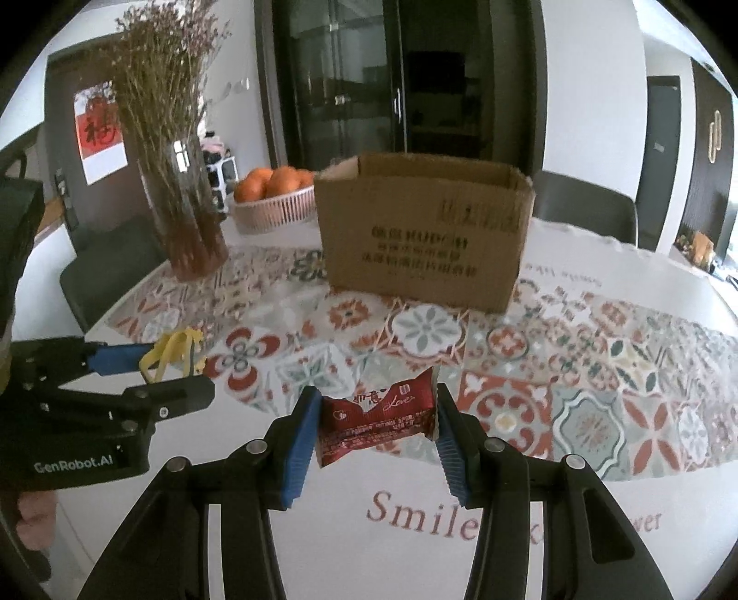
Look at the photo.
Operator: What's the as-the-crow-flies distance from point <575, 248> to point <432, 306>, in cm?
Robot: Close to 37.7 centimeters.
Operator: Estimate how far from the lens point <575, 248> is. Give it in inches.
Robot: The camera is 17.9 inches from point <575, 248>.
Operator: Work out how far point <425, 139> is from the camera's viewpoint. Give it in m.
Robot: 1.366 meters or so.
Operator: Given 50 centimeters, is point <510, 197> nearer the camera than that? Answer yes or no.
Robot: Yes
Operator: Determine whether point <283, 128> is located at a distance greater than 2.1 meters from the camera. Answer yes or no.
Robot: No
